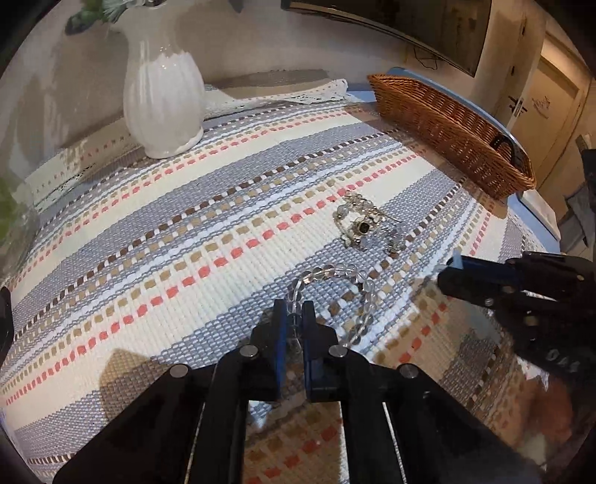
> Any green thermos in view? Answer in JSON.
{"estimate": false}
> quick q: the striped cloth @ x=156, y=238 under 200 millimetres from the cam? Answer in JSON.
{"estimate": true}
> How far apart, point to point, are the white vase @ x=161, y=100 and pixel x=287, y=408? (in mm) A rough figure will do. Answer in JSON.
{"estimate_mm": 249}
